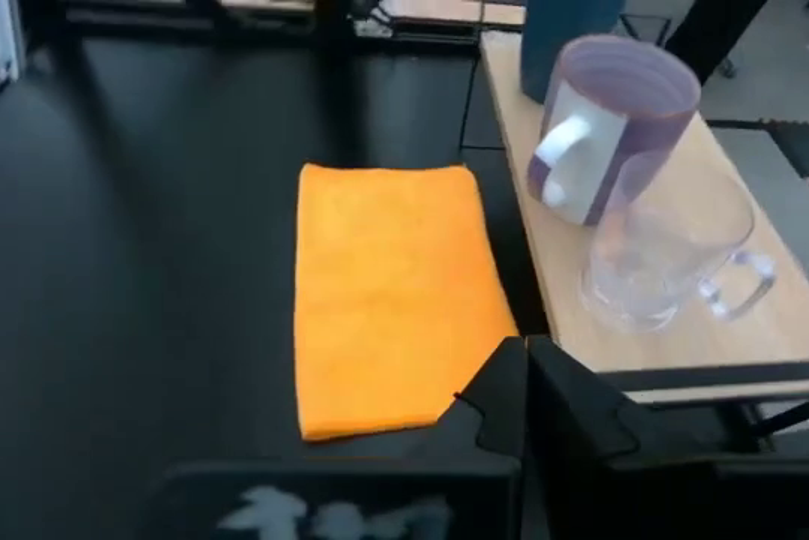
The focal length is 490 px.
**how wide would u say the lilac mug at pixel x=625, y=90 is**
7.7 cm

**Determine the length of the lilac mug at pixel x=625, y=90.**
11.9 cm

